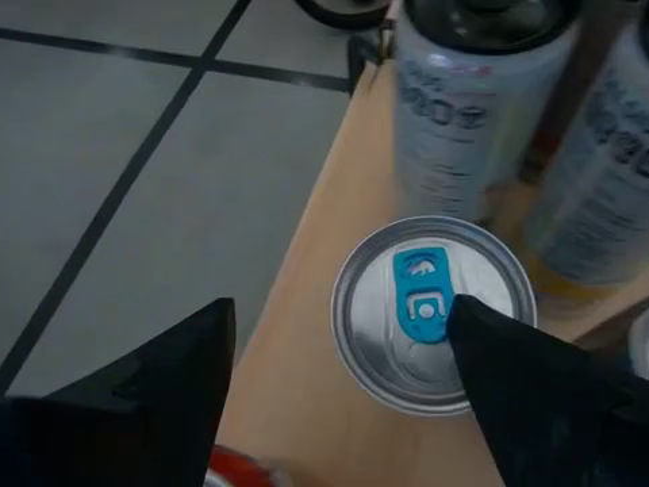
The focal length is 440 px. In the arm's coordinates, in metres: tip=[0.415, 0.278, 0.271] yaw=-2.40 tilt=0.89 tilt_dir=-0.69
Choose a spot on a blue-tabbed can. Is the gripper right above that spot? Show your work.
Blue-tabbed can: pixel (434, 314)
Where the gripper would land: (357, 329)
Error right in the picture ≈ 0.019 m
Error up in the picture ≈ 0.002 m
Picture right, in the arm's axes = (cos(yaw), sin(yaw)) = (cos(-2.40), sin(-2.40)) = (-0.737, -0.675)
Picture up, in the arm's axes = (-sin(yaw), cos(yaw)) = (0.675, -0.737)
Move = error right × picture right + error up × picture up = 0.019 × (-0.737, -0.675) + 0.002 × (0.675, -0.737) = (-0.013, -0.014) m
New position = tip + move = (0.415, 0.278) + (-0.013, -0.014) = (0.402, 0.264) m
Length of the move = √((-0.013)² + (-0.014)²) = 0.019 m
Lined up (within 0.02 m)? 0.019 < 0.02, so yes
